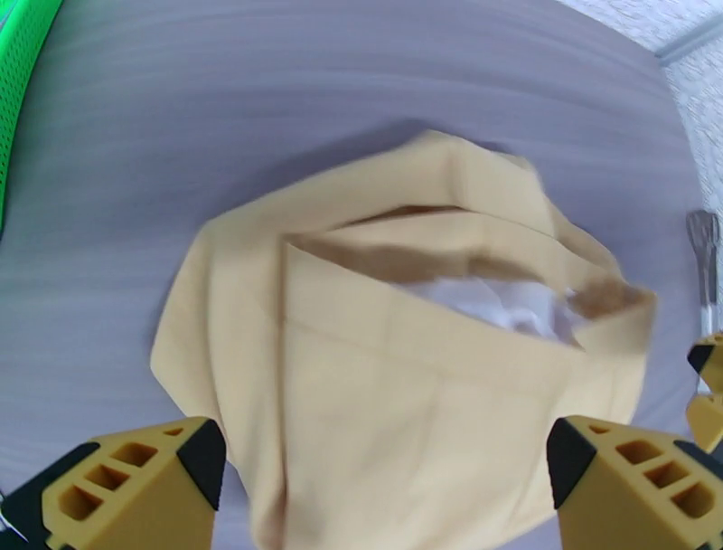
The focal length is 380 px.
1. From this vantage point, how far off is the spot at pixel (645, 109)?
0.440 meters
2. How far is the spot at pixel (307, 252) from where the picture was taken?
0.231 meters
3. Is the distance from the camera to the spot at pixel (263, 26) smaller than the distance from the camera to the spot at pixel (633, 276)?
Yes
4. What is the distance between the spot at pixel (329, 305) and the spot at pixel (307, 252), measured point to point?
0.039 meters
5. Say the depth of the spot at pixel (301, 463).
0.197 meters
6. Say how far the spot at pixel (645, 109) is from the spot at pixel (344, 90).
0.505 meters
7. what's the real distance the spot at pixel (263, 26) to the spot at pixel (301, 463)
0.327 meters
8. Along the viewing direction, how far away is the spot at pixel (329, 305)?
0.211 meters
